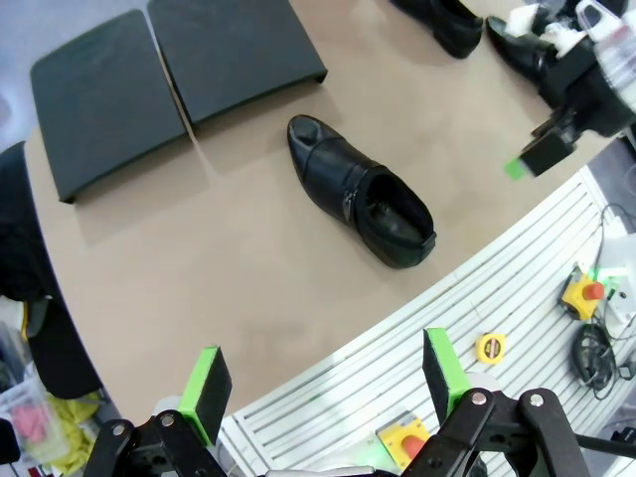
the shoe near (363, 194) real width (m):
0.096
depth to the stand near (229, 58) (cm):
46.7
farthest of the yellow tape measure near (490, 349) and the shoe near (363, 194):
yellow tape measure
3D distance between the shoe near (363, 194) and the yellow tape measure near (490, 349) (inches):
16.7
